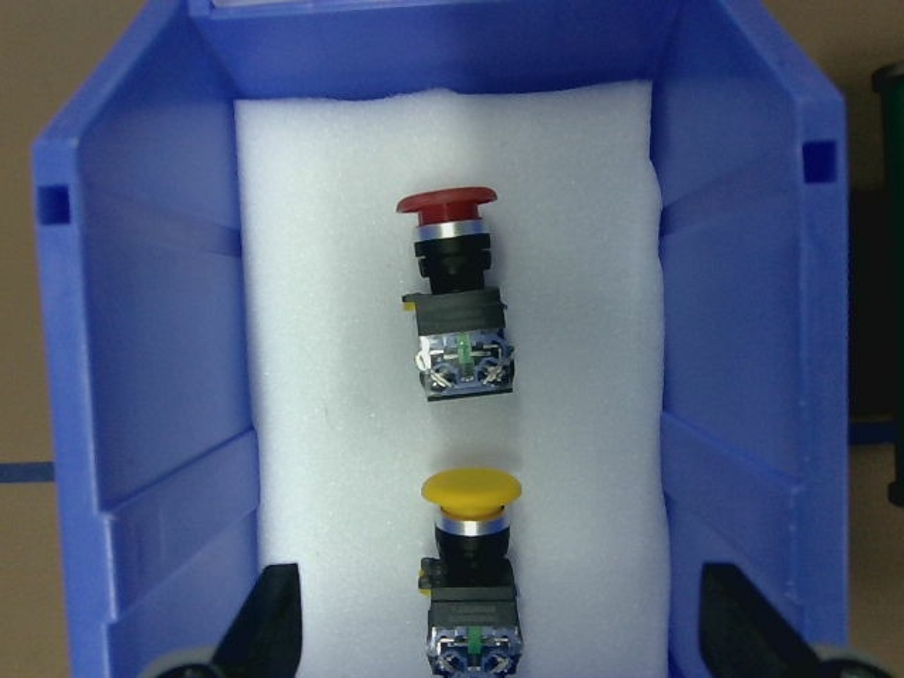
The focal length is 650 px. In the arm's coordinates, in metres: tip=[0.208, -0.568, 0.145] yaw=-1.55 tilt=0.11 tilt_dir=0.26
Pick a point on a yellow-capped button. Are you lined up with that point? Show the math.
Yellow-capped button: at (466, 493)
Spot straight below the gripper: (496, 490)
Offset right in the picture ≈ -0.012 m
Offset up in the picture ≈ -0.001 m
Picture right, in the arm's axes = (cos(yaw), sin(yaw)) = (cos(-1.55), sin(-1.55)) = (0.021, -1.000)
Picture up, in the arm's axes = (-sin(yaw), cos(yaw)) = (1.000, 0.021)
Move = offset right × picture right + offset up × picture up = -0.012 × (0.021, -1.000) + (-0.001) × (1.000, 0.021) = (-0.001, 0.012) m
New position = tip + move = (0.208, -0.568) + (-0.001, 0.012) = (0.207, -0.556) m
Distance to move = √((-0.001)² + 0.012²) = 0.012 m
Lined up (within 0.02 m)? 0.012 < 0.02, so yes
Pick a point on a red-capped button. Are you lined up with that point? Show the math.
Red-capped button: at (441, 205)
Spot straight below the gripper: (496, 490)
Offset right in the picture ≈ -0.019 m
Offset up in the picture ≈ 0.107 m
Picture right, in the arm's axes = (cos(yaw), sin(yaw)) = (cos(-1.55), sin(-1.55)) = (0.021, -1.000)
Picture up, in the arm's axes = (-sin(yaw), cos(yaw)) = (1.000, 0.021)
Move = offset right × picture right + offset up × picture up = -0.019 × (0.021, -1.000) + 0.107 × (1.000, 0.021) = (0.107, 0.021) m
New position = tip + move = (0.208, -0.568) + (0.107, 0.021) = (0.315, -0.547) m
Distance to move = √(0.107² + 0.021²) = 0.109 m
Lined up (within 0.02 m)? 0.109 ≥ 0.02, so no
